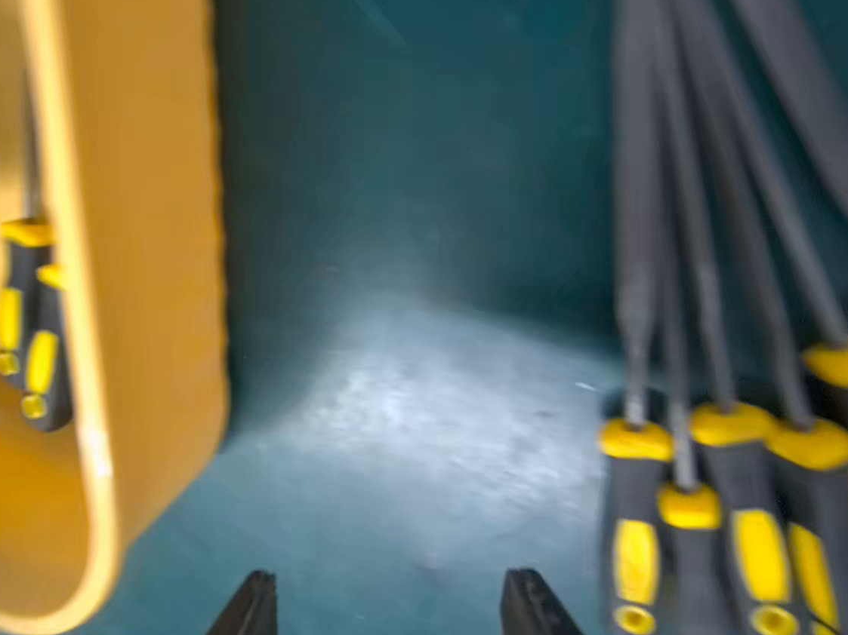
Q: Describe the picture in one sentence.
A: Several grey metal tools with black and yellow handles lie on a dark teal surface, with a yellow-orange bin holding similar handles at the left and dark gripper tips at the bottom edge.
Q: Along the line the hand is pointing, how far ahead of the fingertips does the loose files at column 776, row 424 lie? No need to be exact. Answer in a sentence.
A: The fingertips would come level with the loose files at column 776, row 424 after a forward move of 4 cm.
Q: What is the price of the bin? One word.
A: Unknown
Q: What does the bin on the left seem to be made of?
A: Yellow-orange plastic
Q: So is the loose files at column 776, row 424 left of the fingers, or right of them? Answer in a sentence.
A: Aligning the TCP with the loose files at column 776, row 424 requires a shift to the right.
